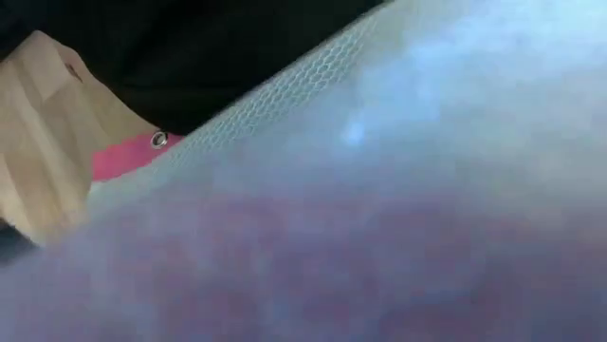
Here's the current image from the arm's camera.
depth of the point at (3, 166)
Report lengths in cm. Answer: 27.4 centimeters from the camera.
depth of the point at (64, 117)
Report lengths in cm. Answer: 27.7 centimeters from the camera.
depth of the point at (1, 188)
Report lengths in cm. Answer: 26.5 centimeters from the camera.
